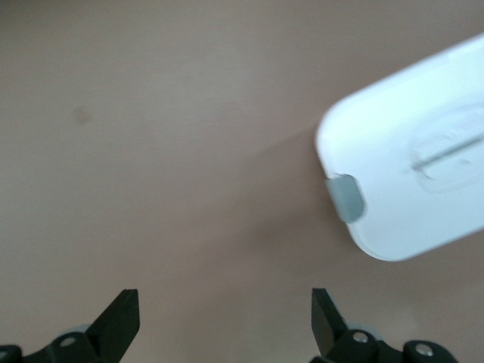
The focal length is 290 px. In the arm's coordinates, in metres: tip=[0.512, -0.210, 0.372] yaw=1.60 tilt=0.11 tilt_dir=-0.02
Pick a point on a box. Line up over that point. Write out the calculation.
Box: at (412, 162)
Spot straight below the gripper: (239, 182)
Gap right in the image: about 0.219 m
Gap up in the image: about 0.043 m
Image right, in the arm's axes = (cos(yaw), sin(yaw)) = (cos(1.60), sin(1.60)) = (-0.029, 1.000)
Image up, in the arm's axes = (-sin(yaw), cos(yaw)) = (-1.000, -0.029)
Move = gap right * image right + gap up * image up = 0.219 * (-0.029, 1.000) + 0.043 * (-1.000, -0.029) = (-0.049, 0.218) m
New position = tip + move = (0.512, -0.210) + (-0.049, 0.218) = (0.463, 0.008) m
Distance to move = sqrt((-0.049)^2 + 0.218^2) = 0.223 m
Lined up before the move (within 0.02 m)? 0.223 >= 0.02, so no
